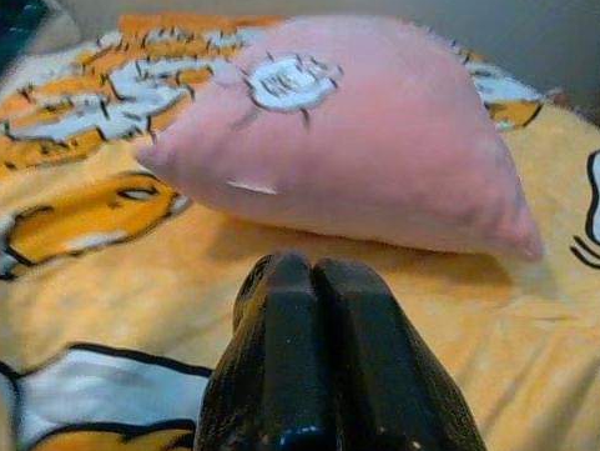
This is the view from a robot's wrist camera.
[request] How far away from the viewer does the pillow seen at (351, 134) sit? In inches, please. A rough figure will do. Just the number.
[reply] 14
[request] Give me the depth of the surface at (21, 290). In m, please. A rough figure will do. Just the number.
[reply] 0.36
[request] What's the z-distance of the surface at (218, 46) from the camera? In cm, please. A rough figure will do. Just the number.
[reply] 109
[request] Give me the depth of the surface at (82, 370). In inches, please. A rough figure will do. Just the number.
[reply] 12
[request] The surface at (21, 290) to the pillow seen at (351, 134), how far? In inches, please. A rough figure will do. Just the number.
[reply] 10
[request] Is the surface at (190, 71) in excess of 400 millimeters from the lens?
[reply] yes
